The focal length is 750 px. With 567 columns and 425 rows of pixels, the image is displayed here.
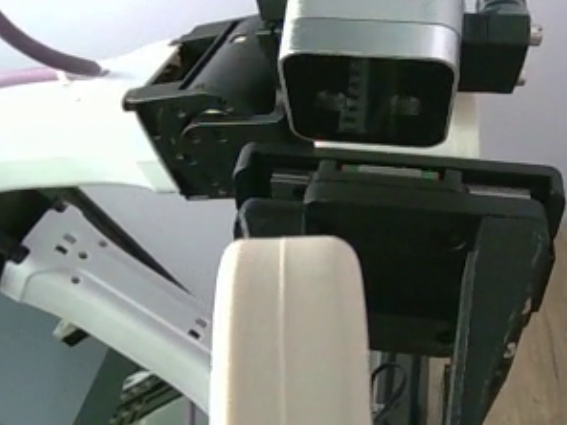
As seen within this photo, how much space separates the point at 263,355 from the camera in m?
0.061

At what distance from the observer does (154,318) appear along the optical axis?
0.500m

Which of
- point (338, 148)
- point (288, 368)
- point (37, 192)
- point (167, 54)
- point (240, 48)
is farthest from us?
point (37, 192)

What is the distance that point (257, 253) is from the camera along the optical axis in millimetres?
69

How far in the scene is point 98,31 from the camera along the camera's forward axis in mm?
748

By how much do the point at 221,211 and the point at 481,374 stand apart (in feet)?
2.150

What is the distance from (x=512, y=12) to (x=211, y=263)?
28.01 inches

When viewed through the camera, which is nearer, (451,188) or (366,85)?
(366,85)

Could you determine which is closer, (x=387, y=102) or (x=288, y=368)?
(x=288, y=368)

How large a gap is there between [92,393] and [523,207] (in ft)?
11.966

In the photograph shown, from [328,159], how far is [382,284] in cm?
4.4

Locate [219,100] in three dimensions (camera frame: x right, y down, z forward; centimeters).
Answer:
(-2.6, -4.5, 31.1)

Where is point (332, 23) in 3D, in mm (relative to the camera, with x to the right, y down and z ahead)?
(11, -43, 175)

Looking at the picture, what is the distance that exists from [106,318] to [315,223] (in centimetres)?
30.8

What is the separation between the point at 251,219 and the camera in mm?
218

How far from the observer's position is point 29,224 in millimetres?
494

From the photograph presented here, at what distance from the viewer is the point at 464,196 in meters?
0.216

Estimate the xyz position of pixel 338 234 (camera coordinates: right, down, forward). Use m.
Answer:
(0.017, 0.007, 0.225)

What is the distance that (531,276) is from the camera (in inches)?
7.84

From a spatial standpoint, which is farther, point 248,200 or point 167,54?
point 167,54

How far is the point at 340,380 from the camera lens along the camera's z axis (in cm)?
6.0

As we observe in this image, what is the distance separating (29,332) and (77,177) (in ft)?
10.966

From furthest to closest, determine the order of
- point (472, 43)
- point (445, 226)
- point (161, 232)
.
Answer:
point (161, 232) > point (445, 226) > point (472, 43)
